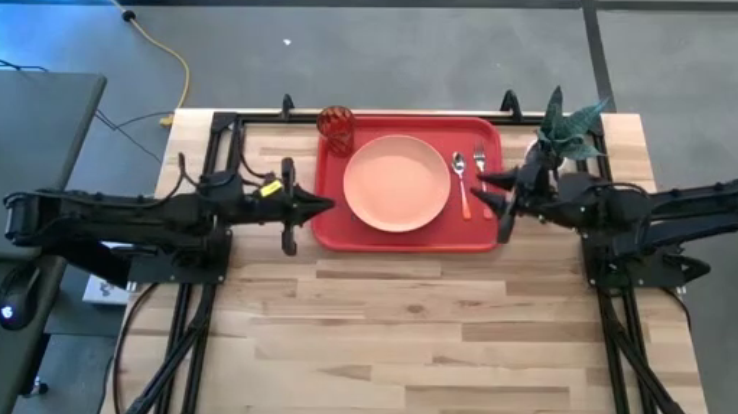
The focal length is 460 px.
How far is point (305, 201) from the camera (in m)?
0.860
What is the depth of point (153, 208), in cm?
79.0
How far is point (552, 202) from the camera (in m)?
0.788
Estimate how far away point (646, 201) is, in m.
0.755
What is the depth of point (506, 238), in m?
0.787
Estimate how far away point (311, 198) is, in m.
0.857
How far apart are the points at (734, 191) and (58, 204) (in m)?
1.091
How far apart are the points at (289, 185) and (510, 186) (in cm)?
41.4
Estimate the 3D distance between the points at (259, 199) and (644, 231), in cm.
73.3
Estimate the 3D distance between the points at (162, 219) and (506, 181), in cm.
61.3
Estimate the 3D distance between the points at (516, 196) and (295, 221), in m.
0.399
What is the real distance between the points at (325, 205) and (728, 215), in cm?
70.2
